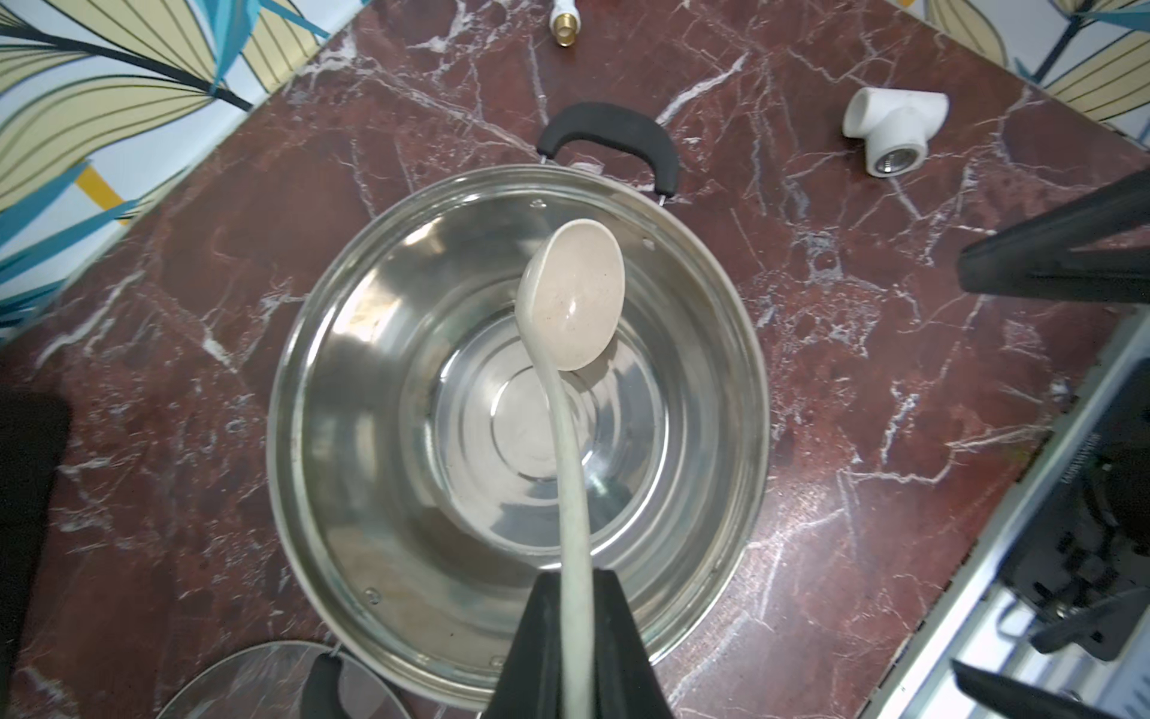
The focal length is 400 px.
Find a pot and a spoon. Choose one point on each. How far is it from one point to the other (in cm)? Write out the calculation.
Pot: pixel (413, 460), depth ~ 28.6 cm
Spoon: pixel (569, 301), depth ~ 25.6 cm
Offset across the image ~ 15.1 cm
Depth offset = 28.6 - 25.6 = 3.0 cm
Total distance = sqrt(offset across the image**2 + depth offset**2) = sqrt(15.1**2 + 3.0**2) = 15.4 cm
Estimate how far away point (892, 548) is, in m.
0.29
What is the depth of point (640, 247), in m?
0.25
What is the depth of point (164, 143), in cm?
39.7
